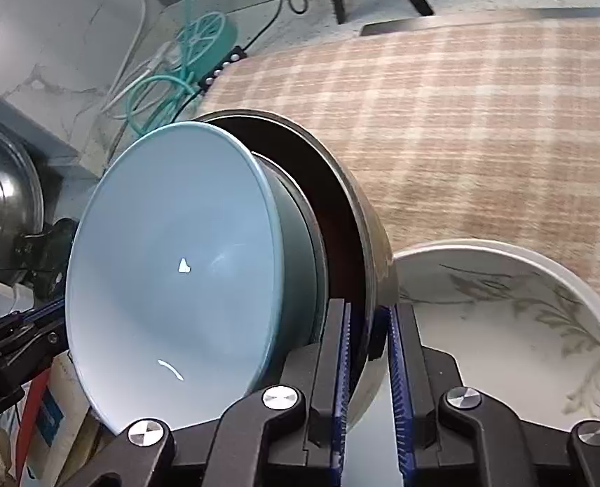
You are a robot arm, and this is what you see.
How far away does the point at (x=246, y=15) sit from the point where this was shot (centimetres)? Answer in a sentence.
The point at (x=246, y=15) appears at a camera distance of 56.4 cm.
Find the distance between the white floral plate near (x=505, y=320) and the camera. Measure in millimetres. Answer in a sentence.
The white floral plate near (x=505, y=320) sits 198 mm from the camera.
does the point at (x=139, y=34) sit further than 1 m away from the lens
No.
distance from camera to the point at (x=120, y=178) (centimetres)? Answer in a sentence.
Measured from the camera, the point at (x=120, y=178) is 16.1 cm away.
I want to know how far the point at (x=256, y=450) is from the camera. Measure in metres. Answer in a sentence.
The point at (x=256, y=450) appears at a camera distance of 0.068 m.
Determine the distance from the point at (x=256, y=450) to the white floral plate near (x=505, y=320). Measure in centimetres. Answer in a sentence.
From the point at (x=256, y=450) to the white floral plate near (x=505, y=320) it is 17.0 cm.
